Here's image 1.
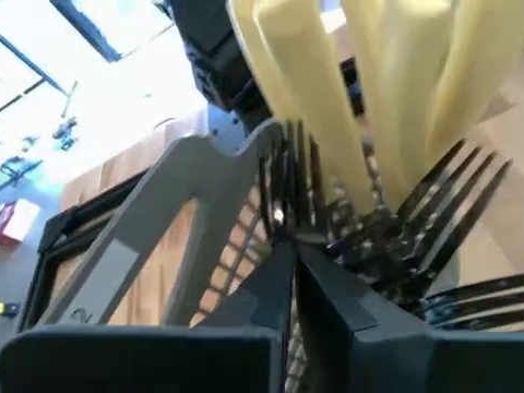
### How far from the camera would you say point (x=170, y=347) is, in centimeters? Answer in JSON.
{"value_cm": 3}

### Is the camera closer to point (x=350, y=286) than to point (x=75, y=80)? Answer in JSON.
{"value": true}

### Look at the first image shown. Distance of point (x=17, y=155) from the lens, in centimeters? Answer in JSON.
{"value_cm": 296}

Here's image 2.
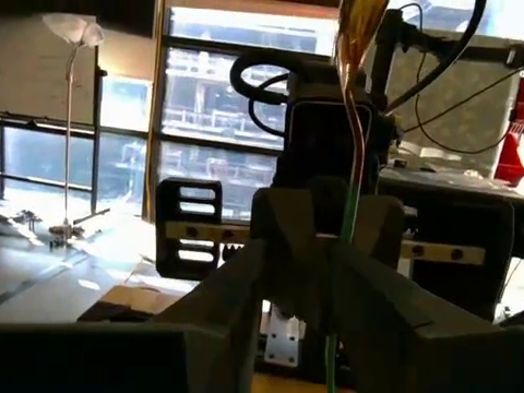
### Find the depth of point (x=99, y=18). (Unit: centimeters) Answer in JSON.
{"value_cm": 292}

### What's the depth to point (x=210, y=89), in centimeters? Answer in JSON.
{"value_cm": 310}

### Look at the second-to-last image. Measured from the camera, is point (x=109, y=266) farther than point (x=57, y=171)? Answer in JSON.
{"value": false}

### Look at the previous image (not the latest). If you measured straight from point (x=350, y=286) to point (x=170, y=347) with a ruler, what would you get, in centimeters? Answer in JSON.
{"value_cm": 5}

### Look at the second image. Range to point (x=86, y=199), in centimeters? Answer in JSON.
{"value_cm": 324}

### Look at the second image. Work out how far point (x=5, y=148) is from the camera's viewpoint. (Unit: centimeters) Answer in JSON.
{"value_cm": 321}

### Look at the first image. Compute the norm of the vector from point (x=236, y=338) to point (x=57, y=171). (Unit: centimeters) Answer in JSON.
{"value_cm": 293}

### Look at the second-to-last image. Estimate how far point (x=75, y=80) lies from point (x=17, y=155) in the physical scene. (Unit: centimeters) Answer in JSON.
{"value_cm": 79}

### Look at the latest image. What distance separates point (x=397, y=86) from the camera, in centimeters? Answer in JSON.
{"value_cm": 94}

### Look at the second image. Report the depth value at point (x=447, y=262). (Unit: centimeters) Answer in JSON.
{"value_cm": 20}

